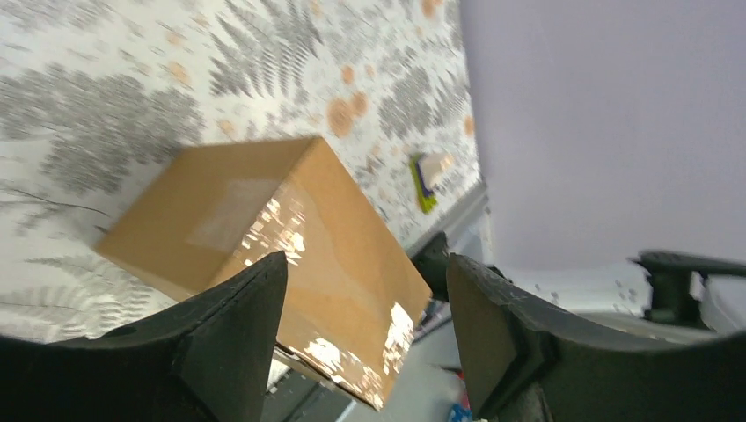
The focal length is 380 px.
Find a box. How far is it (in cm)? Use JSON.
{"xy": [247, 200], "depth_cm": 21.3}
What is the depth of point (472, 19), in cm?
69.0
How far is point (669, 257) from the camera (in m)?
0.52
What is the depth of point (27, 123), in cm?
24.1
